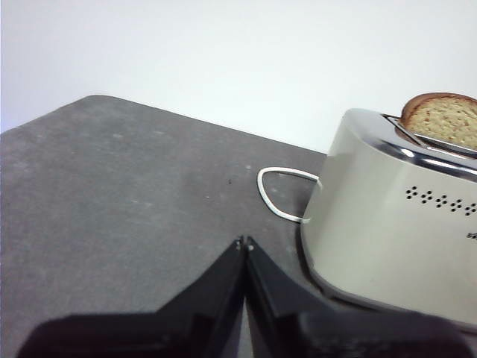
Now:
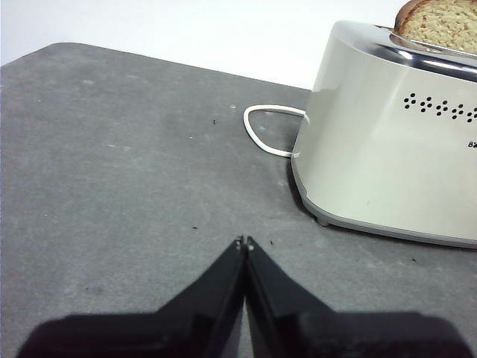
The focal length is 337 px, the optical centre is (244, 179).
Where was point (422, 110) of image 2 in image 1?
[423, 201]
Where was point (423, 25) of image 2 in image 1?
[427, 119]
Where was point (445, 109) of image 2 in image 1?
[444, 202]
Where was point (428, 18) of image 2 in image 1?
[432, 113]
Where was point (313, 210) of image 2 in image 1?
[319, 281]
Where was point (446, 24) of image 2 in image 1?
[448, 120]
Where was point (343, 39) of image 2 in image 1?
[352, 129]
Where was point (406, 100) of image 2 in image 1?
[408, 191]
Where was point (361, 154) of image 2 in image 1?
[365, 234]
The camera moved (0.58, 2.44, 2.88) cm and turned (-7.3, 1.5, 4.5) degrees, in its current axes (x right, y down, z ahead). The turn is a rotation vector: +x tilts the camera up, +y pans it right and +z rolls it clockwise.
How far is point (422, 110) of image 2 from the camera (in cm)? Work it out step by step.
Same point in image 1: (423, 201)
Lens distortion: small
Corrected for the turn = (423, 201) rotated by (7.3, -1.5, -4.5) degrees = (412, 144)
Disparity in y = 144 - 110 = 34 px
Pixels from centre = 144 - 179 = -35 px
Depth = (focal length * move down - pixels from centre * move ahead) / disparity = (337 * 2.44 - (-35) * 2.88) / 34 = (822.28 - (-100.8)) / 34 = 923.08 / 34 = 27.1 cm
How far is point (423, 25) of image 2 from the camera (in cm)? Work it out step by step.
Same point in image 1: (427, 119)
Lens distortion: small
Corrected for the turn = (427, 119) rotated by (7.3, -1.5, -4.5) degrees = (415, 60)
Disparity in y = 60 - 25 = 35 px
Pixels from centre = 60 - 179 = -119 px
Depth = (focal length * move down - pixels from centre * move ahead) / disparity = (337 * 2.44 - (-119) * 2.88) / 35 = (822.28 - (-342.72)) / 35 = 1165 / 35 = 33.3 cm
